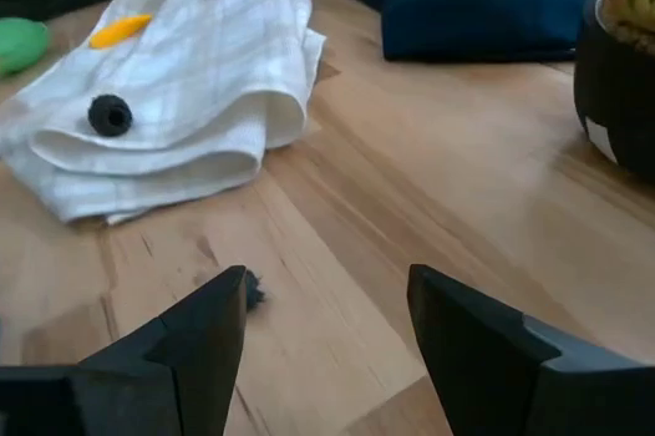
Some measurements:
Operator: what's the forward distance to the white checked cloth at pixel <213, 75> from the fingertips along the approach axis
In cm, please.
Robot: 18.1 centimeters
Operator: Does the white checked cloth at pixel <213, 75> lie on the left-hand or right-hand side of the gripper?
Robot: left
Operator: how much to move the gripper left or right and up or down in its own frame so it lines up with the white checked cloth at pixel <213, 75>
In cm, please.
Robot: 6.3 centimeters to the left; 4.7 centimeters up
